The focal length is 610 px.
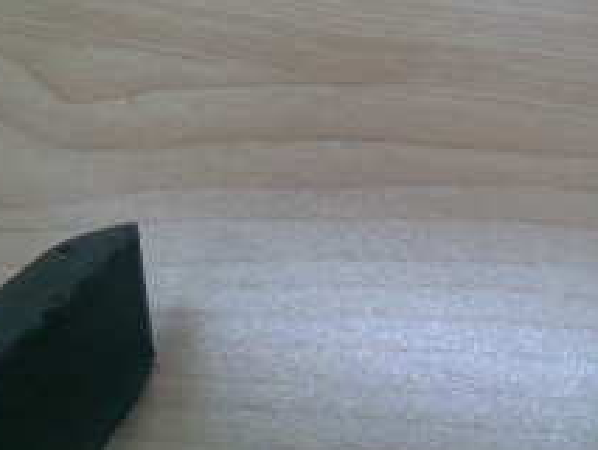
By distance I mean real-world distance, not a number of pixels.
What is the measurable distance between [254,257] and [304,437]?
32 mm

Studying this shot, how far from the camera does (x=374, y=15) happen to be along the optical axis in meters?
0.132

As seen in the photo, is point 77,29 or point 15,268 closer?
point 15,268

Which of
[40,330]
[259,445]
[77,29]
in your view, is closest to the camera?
[40,330]

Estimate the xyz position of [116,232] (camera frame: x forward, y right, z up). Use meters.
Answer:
(0.085, -0.024, -0.001)

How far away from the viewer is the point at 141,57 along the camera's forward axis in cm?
13.3

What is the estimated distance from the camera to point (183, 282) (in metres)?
0.109

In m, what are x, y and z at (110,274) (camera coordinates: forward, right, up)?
(0.079, -0.023, -0.006)

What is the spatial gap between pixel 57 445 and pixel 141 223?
0.170 ft

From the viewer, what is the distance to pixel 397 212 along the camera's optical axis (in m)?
0.111

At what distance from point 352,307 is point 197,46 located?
0.067 m

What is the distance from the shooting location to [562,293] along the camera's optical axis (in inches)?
3.97

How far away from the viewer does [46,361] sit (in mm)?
67

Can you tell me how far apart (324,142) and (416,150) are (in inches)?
0.71

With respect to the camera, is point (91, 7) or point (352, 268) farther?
point (91, 7)

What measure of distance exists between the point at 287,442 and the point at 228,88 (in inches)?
2.75

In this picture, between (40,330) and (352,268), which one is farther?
(352,268)

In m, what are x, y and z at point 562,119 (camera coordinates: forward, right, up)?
(0.115, 0.052, 0.021)

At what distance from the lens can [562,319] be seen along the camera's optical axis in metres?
0.099

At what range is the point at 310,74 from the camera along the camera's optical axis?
126 millimetres

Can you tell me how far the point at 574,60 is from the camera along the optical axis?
0.398 feet

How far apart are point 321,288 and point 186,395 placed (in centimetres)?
2.8

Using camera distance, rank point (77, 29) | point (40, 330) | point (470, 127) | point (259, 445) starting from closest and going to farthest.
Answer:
point (40, 330)
point (259, 445)
point (470, 127)
point (77, 29)
